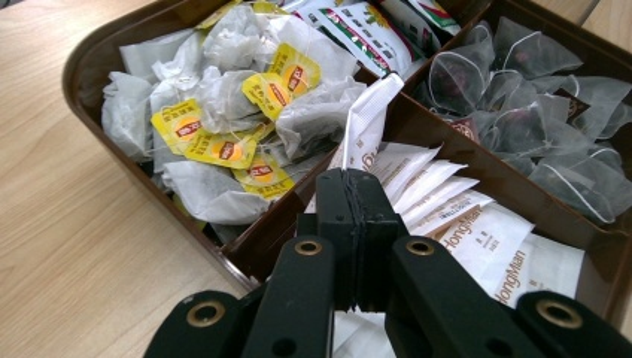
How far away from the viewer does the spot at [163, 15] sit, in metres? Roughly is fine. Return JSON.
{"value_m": 0.18}
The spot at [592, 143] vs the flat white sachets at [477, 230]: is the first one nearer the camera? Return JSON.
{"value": false}
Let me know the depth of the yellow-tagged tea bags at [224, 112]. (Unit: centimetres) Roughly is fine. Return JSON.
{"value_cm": 15}
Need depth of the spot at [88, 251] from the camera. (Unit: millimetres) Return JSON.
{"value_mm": 169}
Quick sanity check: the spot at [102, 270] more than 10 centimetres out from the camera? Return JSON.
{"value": true}
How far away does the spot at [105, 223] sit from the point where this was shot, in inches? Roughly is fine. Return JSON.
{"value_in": 7}
